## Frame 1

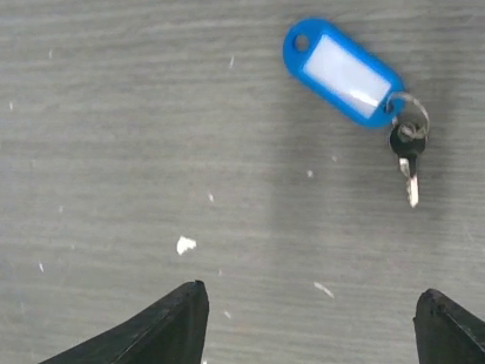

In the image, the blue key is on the right.
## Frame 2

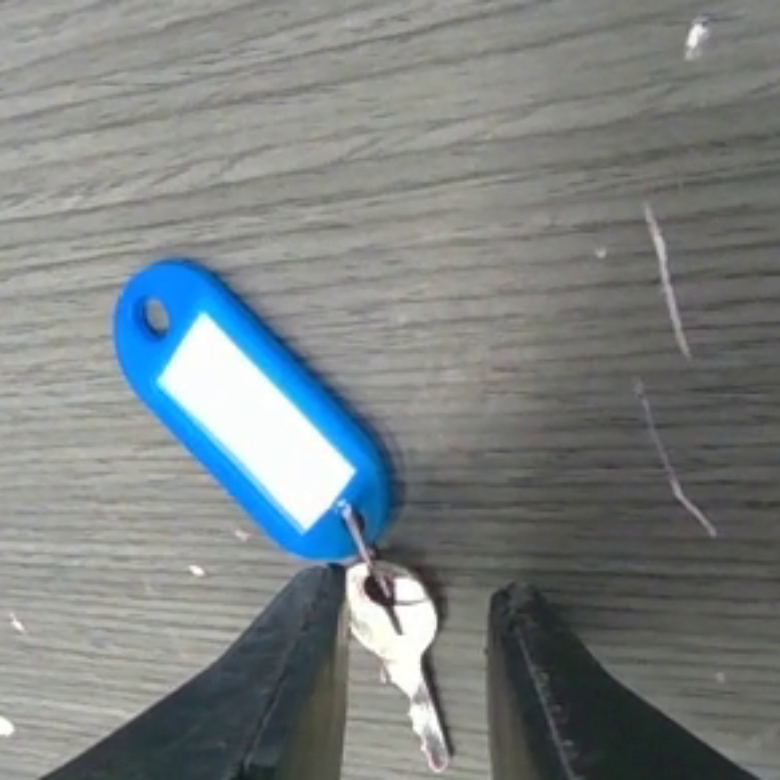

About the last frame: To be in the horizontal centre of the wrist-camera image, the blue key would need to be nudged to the right.
